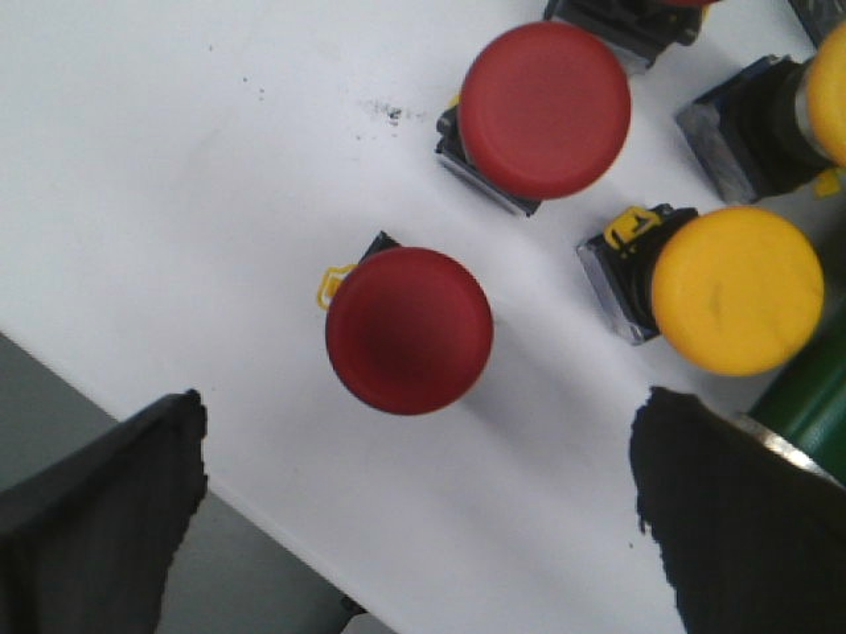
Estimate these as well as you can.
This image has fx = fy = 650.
After turning this image a quarter turn clockwise, is the red button at <410, 330> below or above the yellow button at <734, 288>?

Above

In the camera view, is neither 'the gripper is left of the yellow button at <734, 288>' nor 'the yellow button at <734, 288> is right of the gripper' false?

Yes

